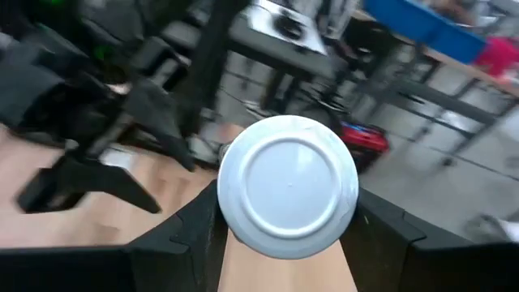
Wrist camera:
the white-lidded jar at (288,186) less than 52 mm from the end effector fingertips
yes
